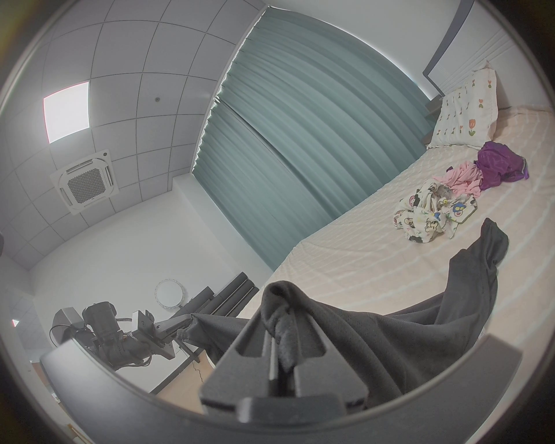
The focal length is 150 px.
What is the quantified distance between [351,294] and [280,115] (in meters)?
1.901

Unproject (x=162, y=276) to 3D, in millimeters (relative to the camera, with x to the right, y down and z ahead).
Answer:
(-1946, 921, 2090)

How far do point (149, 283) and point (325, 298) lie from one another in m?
2.790

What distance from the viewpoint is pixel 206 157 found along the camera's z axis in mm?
2538

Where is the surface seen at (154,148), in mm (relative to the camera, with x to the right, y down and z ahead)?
(-1939, -1172, 1805)

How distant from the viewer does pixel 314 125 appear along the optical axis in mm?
1431

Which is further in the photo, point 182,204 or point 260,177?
point 182,204

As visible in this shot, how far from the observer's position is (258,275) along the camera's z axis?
8.922ft

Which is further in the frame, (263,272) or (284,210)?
(263,272)

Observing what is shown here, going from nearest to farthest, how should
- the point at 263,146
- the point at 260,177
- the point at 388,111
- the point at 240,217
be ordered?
1. the point at 388,111
2. the point at 263,146
3. the point at 260,177
4. the point at 240,217

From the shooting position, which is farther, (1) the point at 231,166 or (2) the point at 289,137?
(1) the point at 231,166

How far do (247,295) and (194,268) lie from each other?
1.079 m

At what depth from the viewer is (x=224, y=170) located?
2437 mm

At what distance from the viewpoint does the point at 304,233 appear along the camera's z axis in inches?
84.20

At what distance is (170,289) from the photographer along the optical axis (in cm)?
205.4

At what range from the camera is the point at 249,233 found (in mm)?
2793

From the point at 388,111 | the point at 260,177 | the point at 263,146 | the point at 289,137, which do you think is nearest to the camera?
the point at 388,111

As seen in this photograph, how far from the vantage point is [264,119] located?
167.6cm

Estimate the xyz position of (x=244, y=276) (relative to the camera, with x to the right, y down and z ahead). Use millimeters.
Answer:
(-593, 975, 2599)

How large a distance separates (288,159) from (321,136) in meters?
0.483

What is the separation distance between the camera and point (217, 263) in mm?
2723

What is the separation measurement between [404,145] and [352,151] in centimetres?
53.0

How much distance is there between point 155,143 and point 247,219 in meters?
2.003
